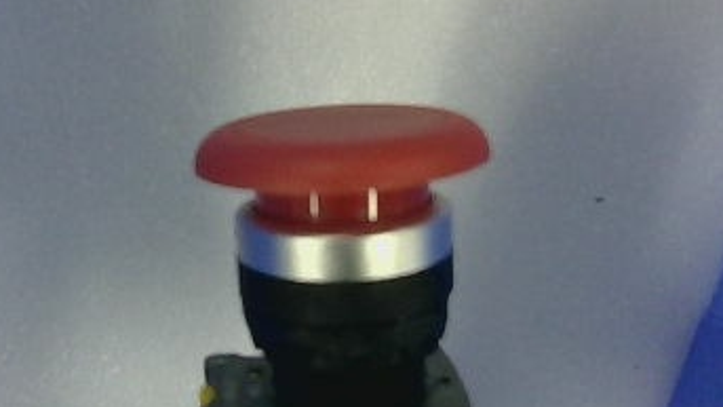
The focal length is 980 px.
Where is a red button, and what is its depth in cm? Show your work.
Pixel: (334, 165)
Edge pixels: (199, 174), (481, 163)
Size in pixels = √((481 − 199)² + (174 − 163)²) = 282 px
Physical size ≈ 3.7 cm
Distance = focal length × physical size ÷ size in pixels = 980 × 3.7 ÷ 282 = 12.9 cm
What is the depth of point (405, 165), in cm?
12.1
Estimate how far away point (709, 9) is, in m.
0.206
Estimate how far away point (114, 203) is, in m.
0.204
